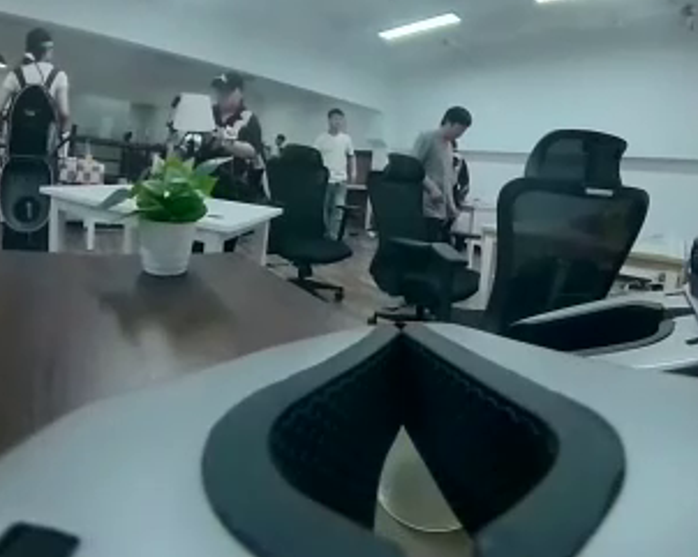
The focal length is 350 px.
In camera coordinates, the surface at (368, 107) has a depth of 5.4m.
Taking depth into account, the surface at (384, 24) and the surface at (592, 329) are 5.6m apart.
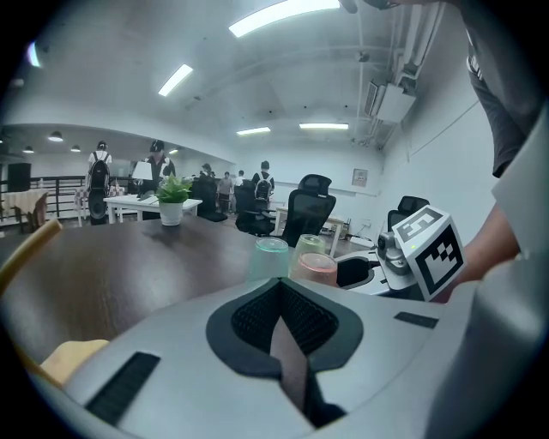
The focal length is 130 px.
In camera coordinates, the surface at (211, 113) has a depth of 3.4m.
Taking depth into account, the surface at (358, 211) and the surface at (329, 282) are 4.6m apart.
